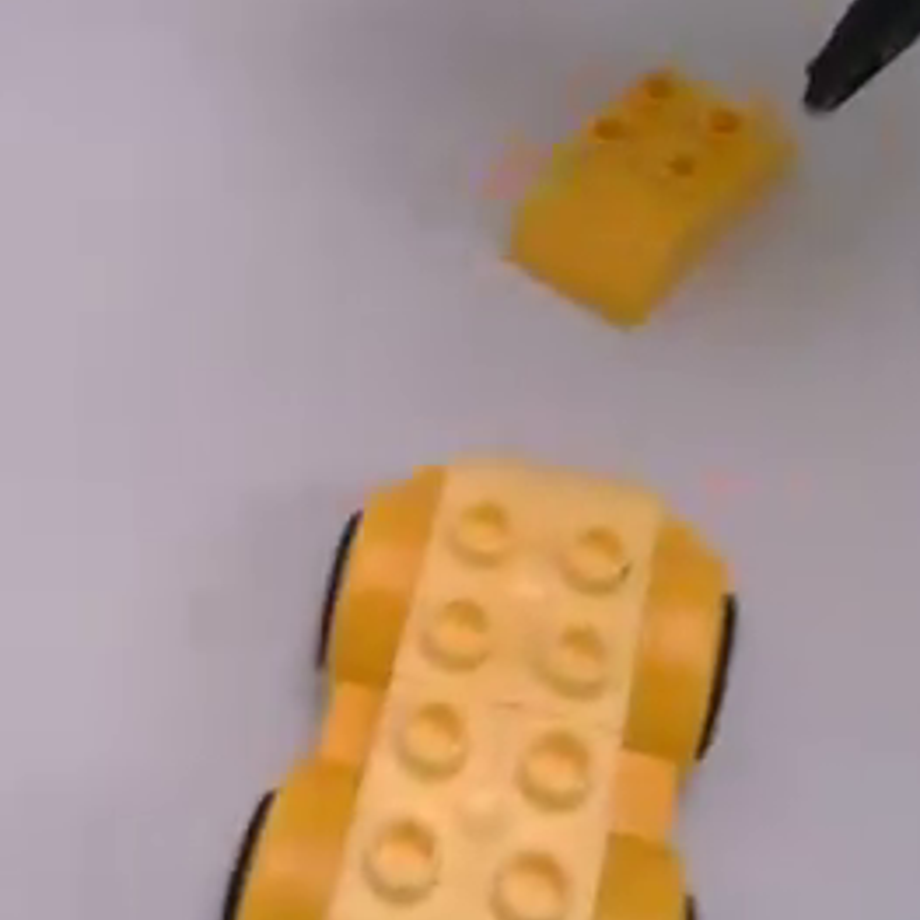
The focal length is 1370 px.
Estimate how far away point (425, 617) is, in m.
0.185
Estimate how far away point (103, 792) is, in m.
0.211
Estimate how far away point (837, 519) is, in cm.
24.4
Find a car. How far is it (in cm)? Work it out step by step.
Pixel: (487, 841)
Edge pixels: (301, 754), (681, 849)
Span in pixels = √((681 - 301)² + (849 - 754)²) = 392 px
Real span ≈ 5.3 cm
Distance from the camera = focal length · real span / span in pixels = 1370 · 5.3 / 392 = 18.5 cm
